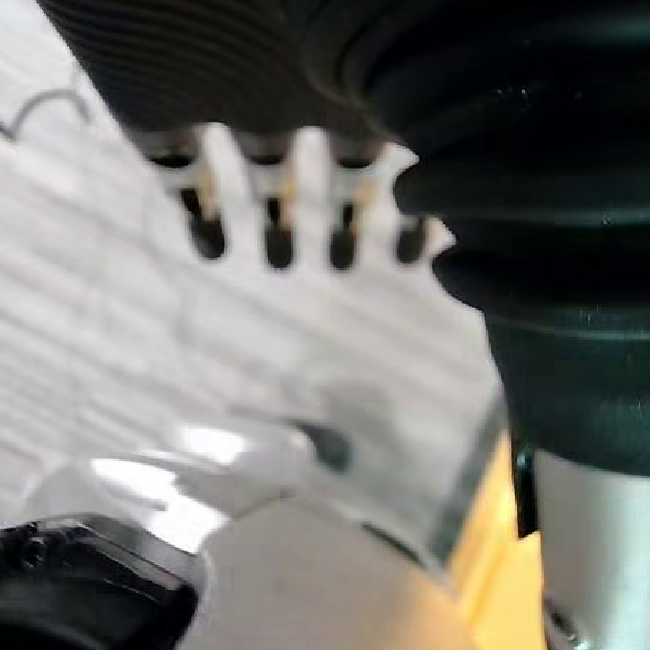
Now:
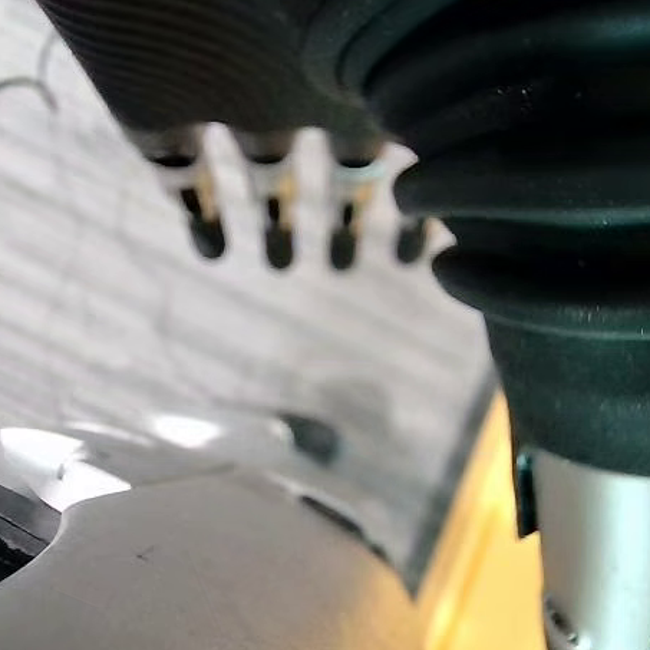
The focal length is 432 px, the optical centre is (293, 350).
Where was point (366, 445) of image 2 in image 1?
[379, 456]
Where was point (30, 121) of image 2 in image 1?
[58, 130]
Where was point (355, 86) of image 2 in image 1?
on the gripper
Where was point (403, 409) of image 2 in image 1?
[416, 421]
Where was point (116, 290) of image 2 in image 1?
[137, 296]
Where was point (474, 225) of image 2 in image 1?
on the gripper
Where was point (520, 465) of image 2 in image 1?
on the gripper
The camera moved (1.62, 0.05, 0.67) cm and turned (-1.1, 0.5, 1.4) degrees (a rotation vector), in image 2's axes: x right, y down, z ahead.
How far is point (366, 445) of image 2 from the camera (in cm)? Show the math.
Match in image 1: (379, 456)
Lens distortion: small
With the camera's turn undone = (379, 456) rotated by (1.1, -0.5, -1.4) degrees = (377, 445)
Disparity in x = 377 - 366 = 11 px
Pixels from centre = 377 - 293 = 84 px
Depth = (focal length × move right - pixels from centre × move ahead) / disparity = (432 × 1.62 - 84 × 0.67) / 11 = (699.84 - 56.28) / 11 = 643.56 / 11 = 58.5 cm
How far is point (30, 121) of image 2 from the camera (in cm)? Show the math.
Match in image 1: (58, 130)
Lens distortion: small
With the camera's turn undone = (58, 130) rotated by (1.1, -0.5, -1.4) degrees = (45, 124)
Disparity in x = 45 - 30 = 15 px
Pixels from centre = 45 - 293 = -248 px
Depth = (focal length × move right - pixels from centre × move ahead) / disparity = (432 × 1.62 - (-248) × 0.67) / 15 = (699.84 - (-166.16)) / 15 = 866 / 15 = 57.7 cm
